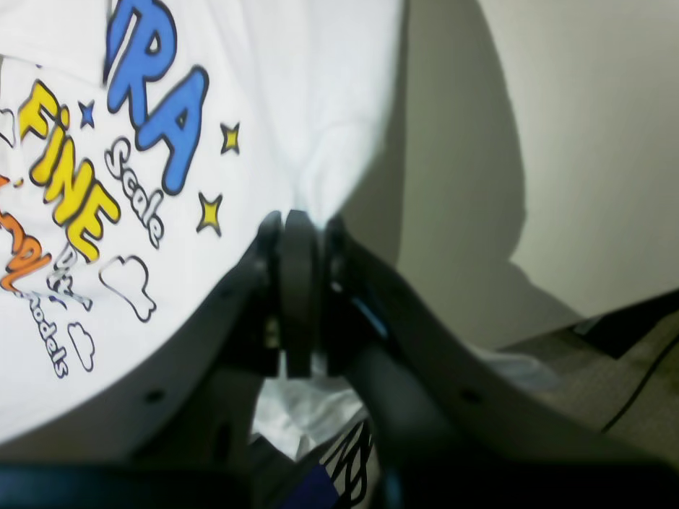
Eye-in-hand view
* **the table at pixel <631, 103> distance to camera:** 138 mm.
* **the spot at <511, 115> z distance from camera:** 157 mm.
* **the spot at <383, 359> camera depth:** 78 mm.
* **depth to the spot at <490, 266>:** 166 mm.
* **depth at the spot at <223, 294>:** 85 mm.
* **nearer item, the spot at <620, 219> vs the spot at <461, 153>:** The spot at <620, 219>.
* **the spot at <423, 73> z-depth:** 171 mm.
